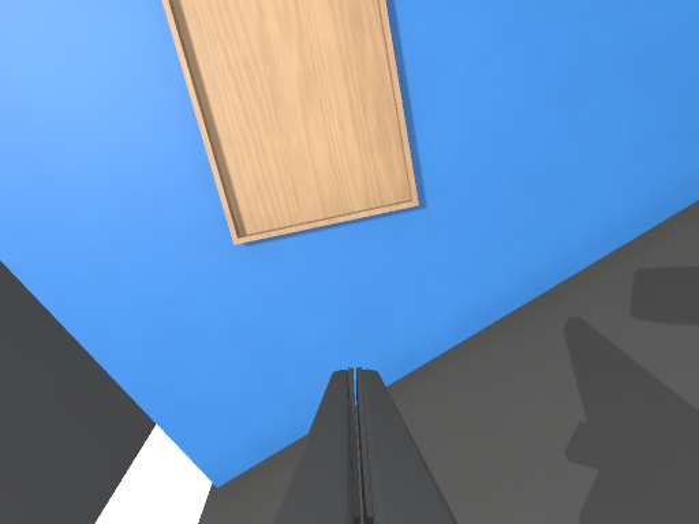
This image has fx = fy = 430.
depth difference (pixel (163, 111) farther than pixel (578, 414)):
3.0 inches.
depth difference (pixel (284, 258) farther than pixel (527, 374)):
2.3 inches.
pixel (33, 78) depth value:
13.3 inches.
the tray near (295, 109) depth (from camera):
13.7 inches.
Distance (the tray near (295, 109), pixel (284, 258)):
5.0 inches.
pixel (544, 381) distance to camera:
12.3 inches.
